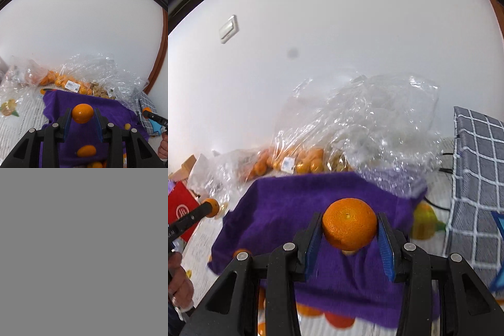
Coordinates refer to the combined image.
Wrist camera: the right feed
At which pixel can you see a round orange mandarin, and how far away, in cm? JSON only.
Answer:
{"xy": [349, 224], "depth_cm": 10.1}

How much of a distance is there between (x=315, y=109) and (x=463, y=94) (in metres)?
0.381

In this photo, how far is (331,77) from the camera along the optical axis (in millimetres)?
354

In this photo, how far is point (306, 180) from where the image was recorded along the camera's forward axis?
1.002 feet

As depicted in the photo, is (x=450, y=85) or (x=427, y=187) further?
(x=450, y=85)

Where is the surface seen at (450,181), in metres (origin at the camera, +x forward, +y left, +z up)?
(0.222, -0.197, -0.021)

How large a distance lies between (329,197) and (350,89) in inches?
9.41

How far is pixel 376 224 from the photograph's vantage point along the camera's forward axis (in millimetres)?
106

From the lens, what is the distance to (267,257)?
0.231 ft

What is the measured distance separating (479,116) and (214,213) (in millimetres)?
497

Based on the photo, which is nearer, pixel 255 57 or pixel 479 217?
pixel 479 217

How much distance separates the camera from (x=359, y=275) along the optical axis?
15.6 centimetres

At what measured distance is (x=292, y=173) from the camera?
0.375 metres

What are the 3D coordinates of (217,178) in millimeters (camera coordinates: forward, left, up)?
(394, 372, -27)

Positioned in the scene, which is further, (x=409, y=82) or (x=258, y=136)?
(x=258, y=136)

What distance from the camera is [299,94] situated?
280 mm

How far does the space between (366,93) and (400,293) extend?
0.340 m

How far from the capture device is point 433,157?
19.8 cm
